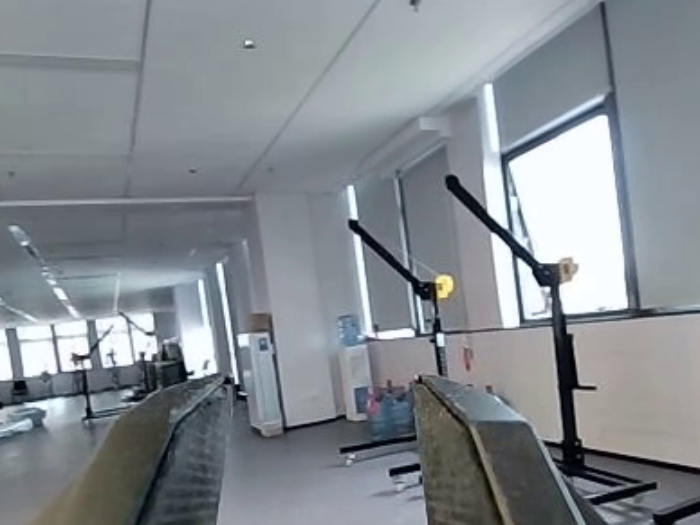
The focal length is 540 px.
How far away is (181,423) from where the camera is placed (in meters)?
0.073

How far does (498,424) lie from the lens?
0.072 metres

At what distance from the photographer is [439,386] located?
0.278 ft

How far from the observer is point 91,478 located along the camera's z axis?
0.205 feet

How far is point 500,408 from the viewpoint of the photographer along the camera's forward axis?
7.9 cm

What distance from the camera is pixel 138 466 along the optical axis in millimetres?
64

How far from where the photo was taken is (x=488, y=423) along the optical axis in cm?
7.2
